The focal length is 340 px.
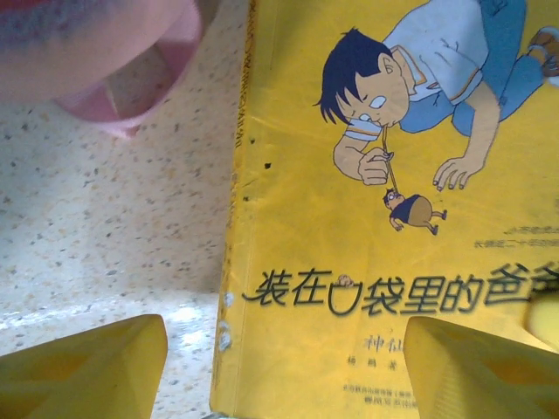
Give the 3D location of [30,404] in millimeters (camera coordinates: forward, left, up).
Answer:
(59, 44, -34)

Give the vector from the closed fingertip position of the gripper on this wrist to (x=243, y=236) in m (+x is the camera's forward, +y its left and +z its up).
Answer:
(0.042, 0.016, 0.023)

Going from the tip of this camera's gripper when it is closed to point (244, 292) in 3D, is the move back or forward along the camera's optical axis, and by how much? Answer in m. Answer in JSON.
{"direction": "forward", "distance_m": 0.044}

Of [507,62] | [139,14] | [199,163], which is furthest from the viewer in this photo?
[199,163]

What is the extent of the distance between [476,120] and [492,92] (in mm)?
12

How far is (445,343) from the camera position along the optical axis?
0.07m

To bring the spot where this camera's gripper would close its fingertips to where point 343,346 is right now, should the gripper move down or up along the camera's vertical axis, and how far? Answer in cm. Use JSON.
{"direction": "down", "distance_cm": 2.2}

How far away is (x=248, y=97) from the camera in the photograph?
0.430 ft

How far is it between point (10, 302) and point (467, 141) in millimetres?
203

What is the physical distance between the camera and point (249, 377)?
141 millimetres

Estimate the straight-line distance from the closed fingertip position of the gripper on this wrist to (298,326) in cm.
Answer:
4.8

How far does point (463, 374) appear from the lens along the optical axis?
64 mm

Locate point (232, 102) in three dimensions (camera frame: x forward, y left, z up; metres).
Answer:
(0.199, 0.027, 0.062)

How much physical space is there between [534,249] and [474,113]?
0.191 ft

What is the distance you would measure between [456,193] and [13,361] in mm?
143

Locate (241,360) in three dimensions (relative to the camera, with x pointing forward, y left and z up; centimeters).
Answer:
(14.0, 1.6, -6.2)

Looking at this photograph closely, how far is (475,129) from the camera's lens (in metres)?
0.13

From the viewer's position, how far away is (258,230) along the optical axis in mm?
135

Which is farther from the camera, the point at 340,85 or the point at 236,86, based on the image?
the point at 236,86

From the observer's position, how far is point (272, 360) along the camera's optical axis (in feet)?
0.46

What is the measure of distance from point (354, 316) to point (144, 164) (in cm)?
12.4

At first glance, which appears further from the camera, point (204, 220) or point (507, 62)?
point (204, 220)

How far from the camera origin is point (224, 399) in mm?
141

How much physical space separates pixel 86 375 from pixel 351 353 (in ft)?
0.35

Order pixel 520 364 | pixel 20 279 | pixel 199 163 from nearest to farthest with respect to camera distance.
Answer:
pixel 520 364 → pixel 20 279 → pixel 199 163

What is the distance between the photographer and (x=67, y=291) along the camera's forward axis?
0.527 ft

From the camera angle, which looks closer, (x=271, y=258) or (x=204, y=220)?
(x=271, y=258)
